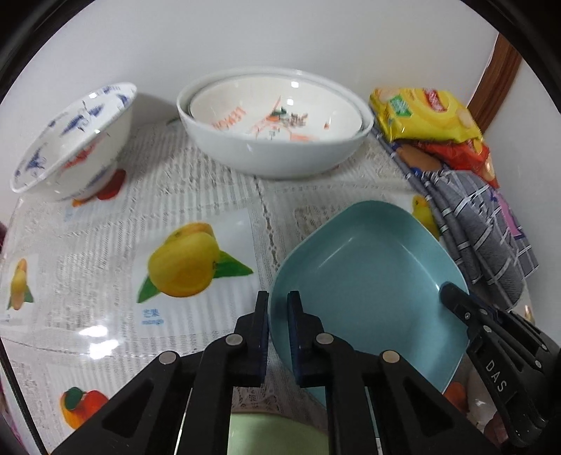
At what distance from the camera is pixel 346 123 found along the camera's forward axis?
20.4 cm

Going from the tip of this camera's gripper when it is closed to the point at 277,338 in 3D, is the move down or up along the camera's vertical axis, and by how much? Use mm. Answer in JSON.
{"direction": "down", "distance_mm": 19}

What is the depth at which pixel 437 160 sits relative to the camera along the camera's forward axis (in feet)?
0.886

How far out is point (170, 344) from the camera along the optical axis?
12.4 cm

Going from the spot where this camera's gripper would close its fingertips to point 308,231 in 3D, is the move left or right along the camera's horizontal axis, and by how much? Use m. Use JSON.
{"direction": "right", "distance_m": 0.025}

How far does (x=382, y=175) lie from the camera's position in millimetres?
233

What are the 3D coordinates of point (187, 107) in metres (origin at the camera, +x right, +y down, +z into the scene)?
(-0.086, -0.130, 0.163)

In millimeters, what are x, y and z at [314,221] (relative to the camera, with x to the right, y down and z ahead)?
(32, -19, 182)

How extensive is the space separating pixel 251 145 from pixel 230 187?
0.064 metres

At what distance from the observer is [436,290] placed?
0.144 m

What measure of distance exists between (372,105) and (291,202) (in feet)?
0.817

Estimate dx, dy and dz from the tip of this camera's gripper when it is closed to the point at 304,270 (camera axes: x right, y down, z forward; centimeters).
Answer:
(1.8, -1.7, 1.0)

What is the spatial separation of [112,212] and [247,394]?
19.9cm

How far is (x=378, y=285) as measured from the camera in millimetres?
151

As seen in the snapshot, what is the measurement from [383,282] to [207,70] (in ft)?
1.052

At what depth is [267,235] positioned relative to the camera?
169mm

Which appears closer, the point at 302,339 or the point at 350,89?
the point at 302,339

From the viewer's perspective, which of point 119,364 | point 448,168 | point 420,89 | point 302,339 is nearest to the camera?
point 302,339

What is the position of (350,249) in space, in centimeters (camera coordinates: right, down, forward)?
(5.5, 0.5, 15.6)

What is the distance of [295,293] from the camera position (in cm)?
11.4

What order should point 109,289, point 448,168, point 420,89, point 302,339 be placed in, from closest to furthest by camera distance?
point 302,339 < point 109,289 < point 420,89 < point 448,168

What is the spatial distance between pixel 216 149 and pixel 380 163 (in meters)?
0.206

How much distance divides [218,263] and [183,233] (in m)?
0.039

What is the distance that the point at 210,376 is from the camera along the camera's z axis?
0.057 metres

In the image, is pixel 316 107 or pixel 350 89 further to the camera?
pixel 350 89

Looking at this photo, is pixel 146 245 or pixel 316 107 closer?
pixel 146 245

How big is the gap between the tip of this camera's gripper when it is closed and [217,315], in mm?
44
